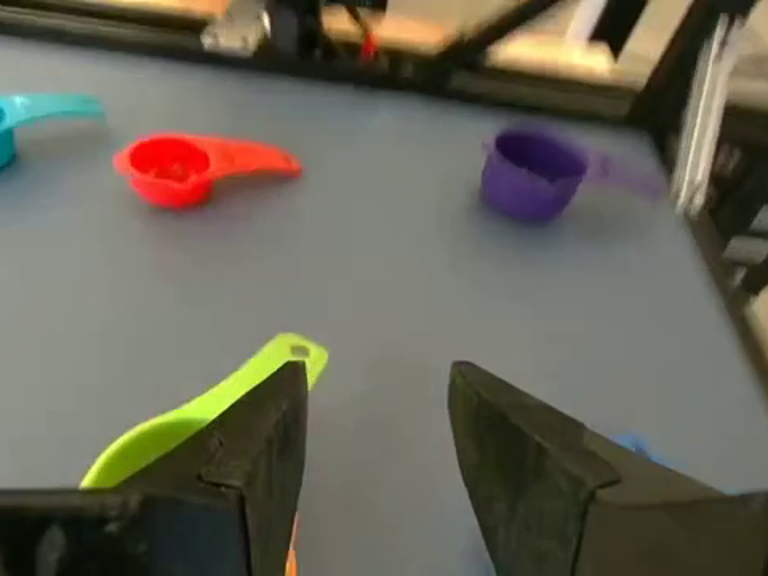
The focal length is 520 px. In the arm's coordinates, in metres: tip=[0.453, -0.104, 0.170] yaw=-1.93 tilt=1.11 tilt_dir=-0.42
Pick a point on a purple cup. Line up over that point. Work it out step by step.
Purple cup: pixel (536, 157)
Going straight down, the gripper lands: below the picture
Error right in the picture ≈ 0.167 m
Error up in the picture ≈ 0.299 m
Picture right, in the arm's axes = (cos(yaw), sin(yaw)) = (cos(-1.93), sin(-1.93)) = (-0.352, -0.936)
Picture up, in the arm's axes = (-sin(yaw), cos(yaw)) = (0.936, -0.352)
Move = error right × picture right + error up × picture up = 0.167 × (-0.352, -0.936) + 0.299 × (0.936, -0.352) = (0.221, -0.262) m
New position = tip + move = (0.453, -0.104) + (0.221, -0.262) = (0.674, -0.366) m
Distance to move = √(0.221² + (-0.262)²) = 0.343 m
Lined up already (within 0.02 m)? 0.343 ≥ 0.02, so no
